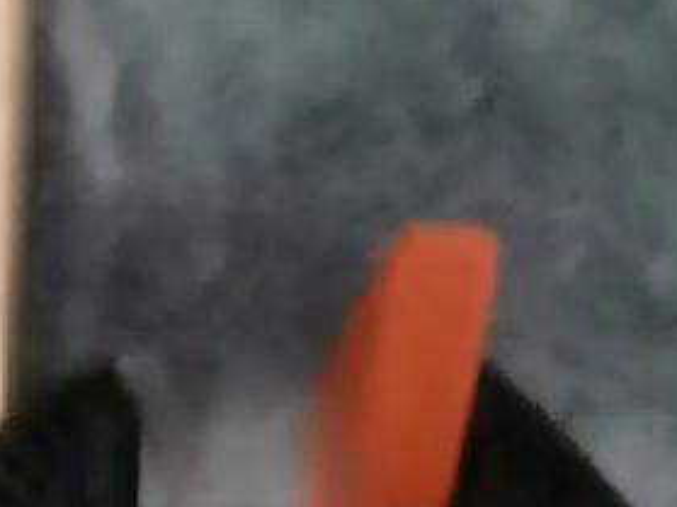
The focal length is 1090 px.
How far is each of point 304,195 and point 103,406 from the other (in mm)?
31

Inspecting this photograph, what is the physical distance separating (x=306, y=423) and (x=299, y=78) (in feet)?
0.123

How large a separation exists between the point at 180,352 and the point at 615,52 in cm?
5.3

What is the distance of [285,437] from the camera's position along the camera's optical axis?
0.119 m

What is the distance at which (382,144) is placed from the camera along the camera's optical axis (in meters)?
0.109

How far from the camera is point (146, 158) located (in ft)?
0.353

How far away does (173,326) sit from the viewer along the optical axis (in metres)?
0.114

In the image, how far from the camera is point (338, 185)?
110 mm

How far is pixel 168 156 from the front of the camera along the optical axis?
0.108m

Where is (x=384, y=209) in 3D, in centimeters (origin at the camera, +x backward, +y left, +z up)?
(-11.1, -0.5, 0.4)

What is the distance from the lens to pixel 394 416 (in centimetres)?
10.2

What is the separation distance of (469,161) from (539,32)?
1.4 centimetres

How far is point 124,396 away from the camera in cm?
11.6

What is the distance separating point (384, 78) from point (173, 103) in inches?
0.82

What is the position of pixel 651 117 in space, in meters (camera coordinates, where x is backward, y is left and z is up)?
(-0.110, -0.030, 0.013)

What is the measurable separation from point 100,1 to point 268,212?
0.027 metres

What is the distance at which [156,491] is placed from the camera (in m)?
0.121

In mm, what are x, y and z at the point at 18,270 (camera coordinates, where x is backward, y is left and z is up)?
(-110, 33, -2)
